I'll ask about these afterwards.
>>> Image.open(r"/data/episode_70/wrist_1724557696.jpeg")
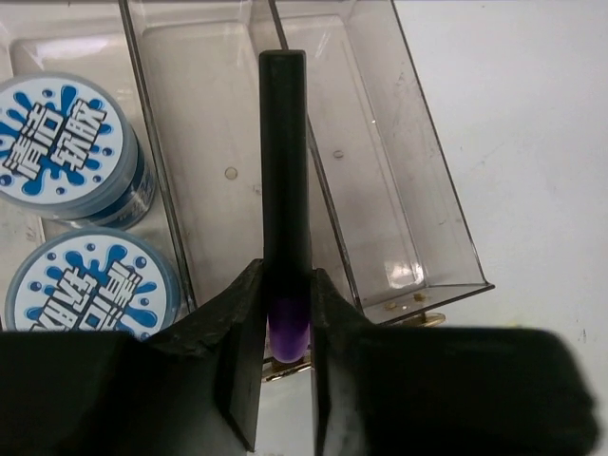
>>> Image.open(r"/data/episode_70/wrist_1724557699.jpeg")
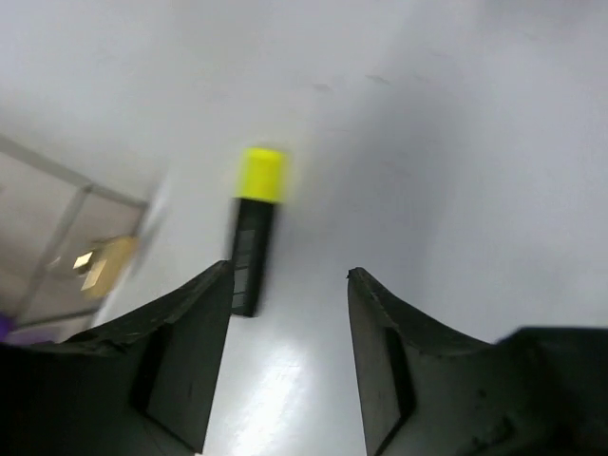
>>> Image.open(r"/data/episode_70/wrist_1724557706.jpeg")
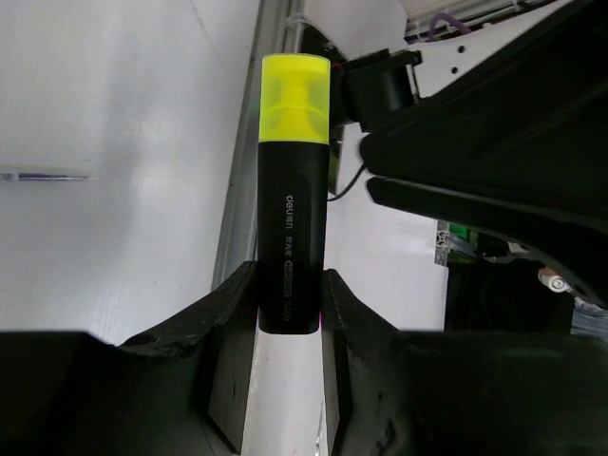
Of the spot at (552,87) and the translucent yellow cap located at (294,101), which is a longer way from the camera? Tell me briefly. The translucent yellow cap located at (294,101), by depth.
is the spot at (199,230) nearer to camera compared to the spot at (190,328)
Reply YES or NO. NO
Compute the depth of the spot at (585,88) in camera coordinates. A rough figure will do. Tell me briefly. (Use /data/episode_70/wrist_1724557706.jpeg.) Roughly 106 mm from the viewpoint.
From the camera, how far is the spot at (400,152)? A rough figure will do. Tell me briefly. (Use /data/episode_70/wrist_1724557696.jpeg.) Looks like 265 mm.
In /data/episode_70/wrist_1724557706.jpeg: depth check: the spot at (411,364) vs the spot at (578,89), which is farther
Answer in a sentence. The spot at (578,89) is farther.
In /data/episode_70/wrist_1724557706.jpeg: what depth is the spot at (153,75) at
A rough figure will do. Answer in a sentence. That's 329 mm.
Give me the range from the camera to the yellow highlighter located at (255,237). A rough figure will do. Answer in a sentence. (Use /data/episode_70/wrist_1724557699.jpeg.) The depth is 230 mm.
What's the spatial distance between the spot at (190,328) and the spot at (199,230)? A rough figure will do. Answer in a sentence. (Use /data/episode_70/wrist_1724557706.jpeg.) I get 295 mm.
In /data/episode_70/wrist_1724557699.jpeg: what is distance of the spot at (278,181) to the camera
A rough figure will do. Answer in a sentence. The camera is 236 mm from the spot at (278,181).
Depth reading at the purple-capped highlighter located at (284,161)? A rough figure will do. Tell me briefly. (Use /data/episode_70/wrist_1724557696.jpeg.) 117 mm.
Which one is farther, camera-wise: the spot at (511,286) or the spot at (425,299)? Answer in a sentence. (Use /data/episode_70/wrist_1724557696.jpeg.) My answer is the spot at (511,286).
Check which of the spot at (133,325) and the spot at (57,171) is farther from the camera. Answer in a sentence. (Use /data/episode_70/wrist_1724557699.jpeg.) The spot at (57,171) is farther.
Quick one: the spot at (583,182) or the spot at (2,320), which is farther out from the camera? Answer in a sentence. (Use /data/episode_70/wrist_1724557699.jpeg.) It's the spot at (583,182).
